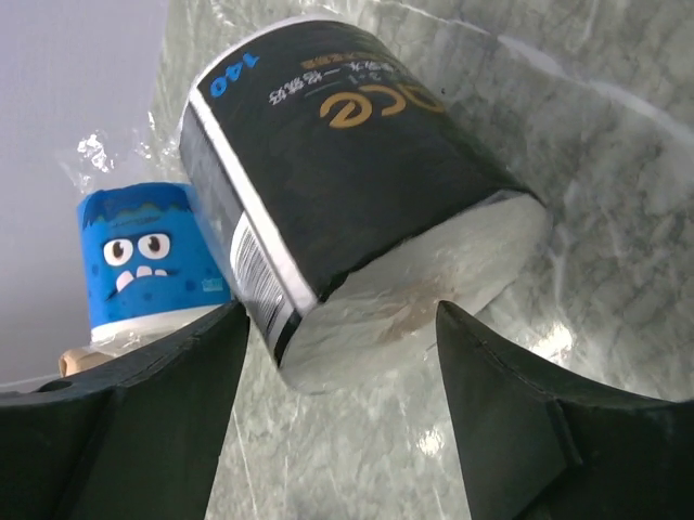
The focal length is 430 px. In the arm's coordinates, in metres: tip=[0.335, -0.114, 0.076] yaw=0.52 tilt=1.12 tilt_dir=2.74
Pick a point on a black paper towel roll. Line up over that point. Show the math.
Black paper towel roll: pixel (358, 211)
Going straight down, the gripper lands at: (458, 291)
Gap right in the image ≈ 0.037 m, ignoring height (the point only appears left of the landing spot because of the viewpoint)
Gap up in the image ≈ 0.033 m
Image right, in the arm's axes = (cos(yaw), sin(yaw)) = (cos(0.52), sin(0.52)) = (0.868, 0.497)
Image up, in the arm's axes = (-sin(yaw), cos(yaw)) = (-0.497, 0.868)
Move = gap right × image right + gap up × image up = 0.037 × (0.868, 0.497) + 0.033 × (-0.497, 0.868) = (0.016, 0.047) m
New position = tip + move = (0.335, -0.114) + (0.016, 0.047) = (0.351, -0.067) m
Distance to move = √(0.016² + 0.047²) = 0.050 m
Lined up before the move (within 0.02 m)? 0.050 ≥ 0.02, so no
